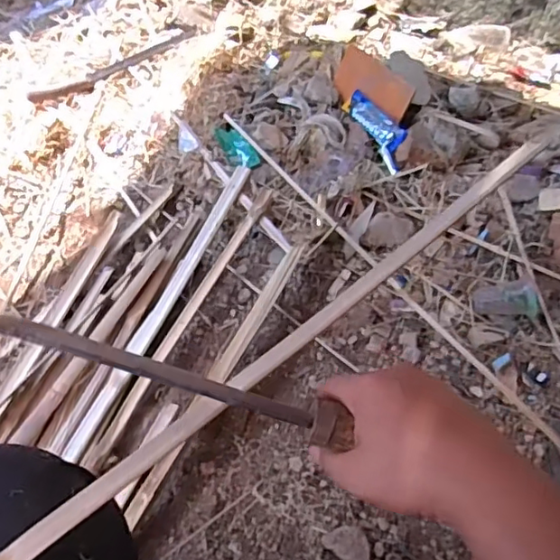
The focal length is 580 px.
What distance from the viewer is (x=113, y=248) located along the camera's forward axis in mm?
1043

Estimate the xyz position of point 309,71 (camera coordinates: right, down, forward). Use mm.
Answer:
(62, -443, 1237)

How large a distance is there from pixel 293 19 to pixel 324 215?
0.626 meters

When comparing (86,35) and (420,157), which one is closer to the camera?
(420,157)

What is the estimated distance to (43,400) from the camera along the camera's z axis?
86.0 cm

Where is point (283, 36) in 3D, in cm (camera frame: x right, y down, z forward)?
(0.7, -57.3, 137.0)

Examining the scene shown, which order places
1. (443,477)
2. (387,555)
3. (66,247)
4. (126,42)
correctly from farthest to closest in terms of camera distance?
(126,42) > (66,247) > (387,555) > (443,477)

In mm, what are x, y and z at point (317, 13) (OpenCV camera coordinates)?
(90, -638, 1391)

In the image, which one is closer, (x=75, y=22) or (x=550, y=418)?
(x=550, y=418)

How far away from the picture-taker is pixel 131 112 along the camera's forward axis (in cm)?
120.9

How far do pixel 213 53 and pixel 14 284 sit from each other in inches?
25.26

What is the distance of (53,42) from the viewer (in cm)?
135.3

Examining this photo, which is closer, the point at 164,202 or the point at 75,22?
the point at 164,202

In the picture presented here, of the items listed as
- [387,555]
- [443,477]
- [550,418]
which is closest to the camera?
[443,477]

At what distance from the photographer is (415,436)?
0.333 m

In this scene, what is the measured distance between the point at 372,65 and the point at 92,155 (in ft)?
1.920

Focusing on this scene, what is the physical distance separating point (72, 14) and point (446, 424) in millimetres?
1460

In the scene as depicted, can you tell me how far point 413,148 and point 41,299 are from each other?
2.323 feet

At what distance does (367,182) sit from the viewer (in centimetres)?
105.5

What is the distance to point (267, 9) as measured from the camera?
55.99 inches

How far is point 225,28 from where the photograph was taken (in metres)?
1.322

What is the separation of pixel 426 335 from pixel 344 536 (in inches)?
13.09

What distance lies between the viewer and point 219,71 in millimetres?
1248
